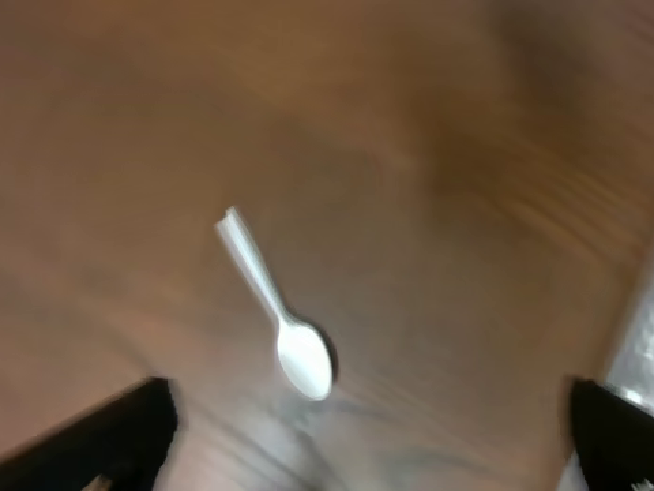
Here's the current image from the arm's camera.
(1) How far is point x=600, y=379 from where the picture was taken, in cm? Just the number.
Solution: 32.9
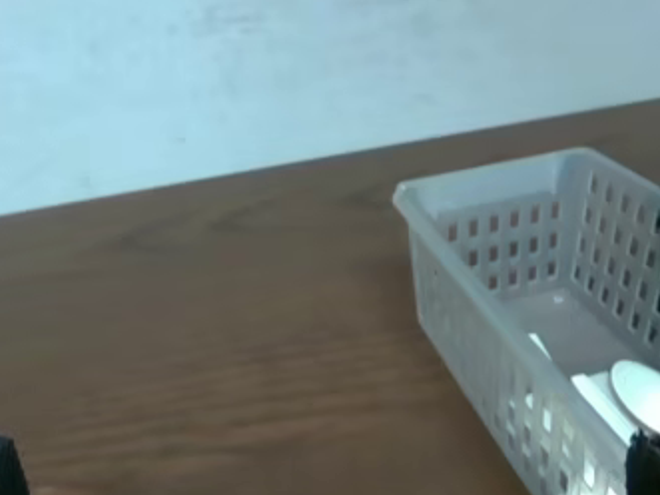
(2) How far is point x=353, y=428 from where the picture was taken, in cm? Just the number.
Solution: 33.3
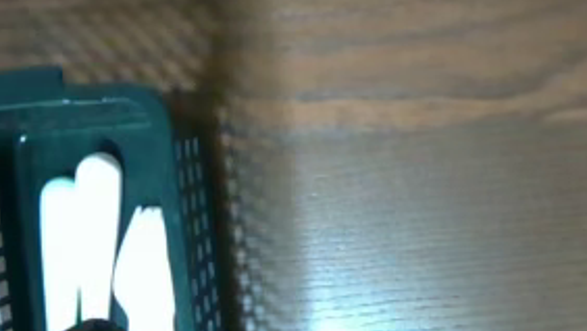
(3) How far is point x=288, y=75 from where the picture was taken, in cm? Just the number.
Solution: 35.5
